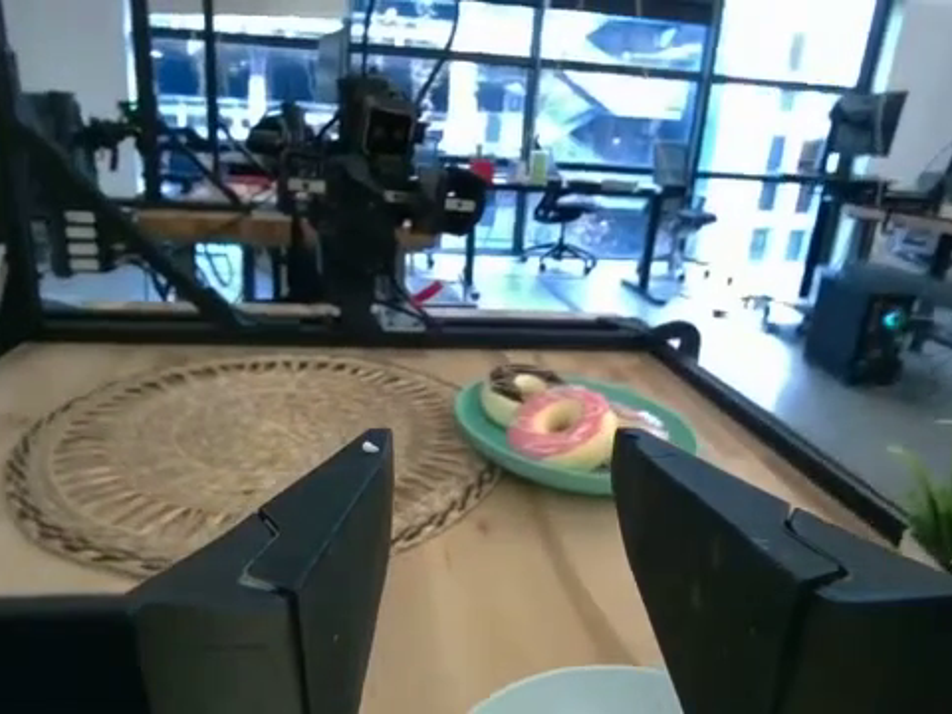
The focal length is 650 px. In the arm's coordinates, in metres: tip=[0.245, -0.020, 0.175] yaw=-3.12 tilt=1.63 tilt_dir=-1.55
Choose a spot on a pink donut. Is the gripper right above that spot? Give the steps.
Pink donut: at (562, 421)
Where the gripper would land: below the picture
Error right in the picture: about 0.076 m
Error up in the picture: about 0.367 m
Picture right, in the arm's axes = (cos(yaw), sin(yaw)) = (cos(-3.12), sin(-3.12)) = (-1.000, -0.022)
Picture up, in the arm's axes = (-sin(yaw), cos(yaw)) = (0.022, -1.000)
Move = error right * picture right + error up * picture up = 0.076 * (-1.000, -0.022) + 0.367 * (0.022, -1.000) = (-0.068, -0.369) m
Target = tip + move = (0.245, -0.020) + (-0.068, -0.369) = (0.177, -0.389) m
Length of the move = sqrt((-0.068)^2 + (-0.369)^2) = 0.375 m
Lined up (within 0.02 m)? 0.375 >= 0.02, so no
